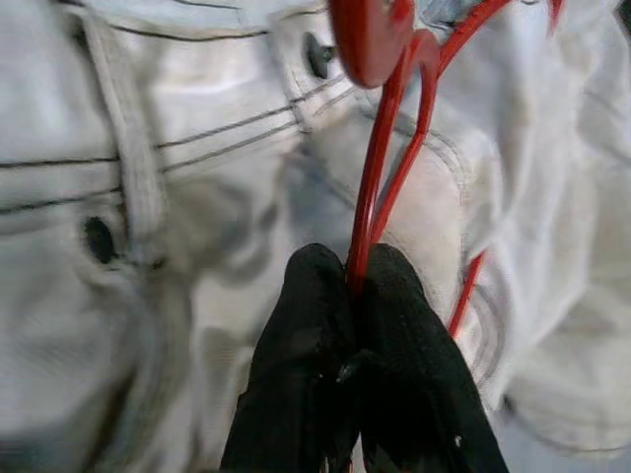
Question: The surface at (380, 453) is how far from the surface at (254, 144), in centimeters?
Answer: 10.2cm

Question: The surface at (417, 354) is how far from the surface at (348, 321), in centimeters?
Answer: 1.3cm

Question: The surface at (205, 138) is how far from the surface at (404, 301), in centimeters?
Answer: 8.5cm

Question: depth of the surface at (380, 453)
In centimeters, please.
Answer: 6.3cm

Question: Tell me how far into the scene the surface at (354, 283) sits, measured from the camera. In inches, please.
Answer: 3.1in

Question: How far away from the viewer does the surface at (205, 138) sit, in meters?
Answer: 0.125m

